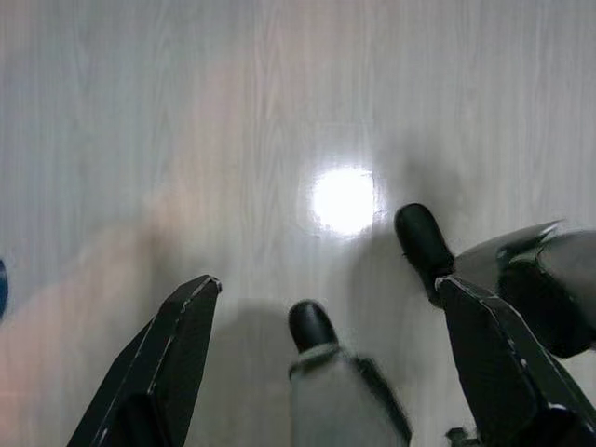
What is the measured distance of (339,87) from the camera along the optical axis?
62.8 cm

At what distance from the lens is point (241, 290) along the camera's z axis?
0.62 metres

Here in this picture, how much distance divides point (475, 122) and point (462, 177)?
0.315 feet

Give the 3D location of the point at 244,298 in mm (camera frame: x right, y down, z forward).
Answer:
(-93, 124, 620)

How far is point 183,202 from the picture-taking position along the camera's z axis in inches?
24.24

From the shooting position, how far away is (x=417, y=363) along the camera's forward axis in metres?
0.64

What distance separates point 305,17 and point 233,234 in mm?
377

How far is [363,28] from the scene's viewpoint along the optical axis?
628 millimetres

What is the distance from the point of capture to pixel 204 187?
2.026 feet

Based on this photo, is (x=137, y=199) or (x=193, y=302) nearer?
(x=193, y=302)

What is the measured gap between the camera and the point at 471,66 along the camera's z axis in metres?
0.64

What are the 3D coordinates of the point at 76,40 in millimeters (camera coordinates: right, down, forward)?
(-361, -293, 605)

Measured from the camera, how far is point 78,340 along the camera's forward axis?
60.7cm

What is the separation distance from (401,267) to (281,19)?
0.46 m

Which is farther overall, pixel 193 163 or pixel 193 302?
pixel 193 163

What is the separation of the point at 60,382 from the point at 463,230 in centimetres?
70.6

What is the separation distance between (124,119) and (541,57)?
711 millimetres

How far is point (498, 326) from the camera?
80 mm

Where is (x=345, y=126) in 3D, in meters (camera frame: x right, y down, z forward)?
(0.073, -0.160, 0.630)

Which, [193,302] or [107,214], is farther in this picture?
[107,214]

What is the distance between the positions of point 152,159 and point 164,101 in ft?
0.32
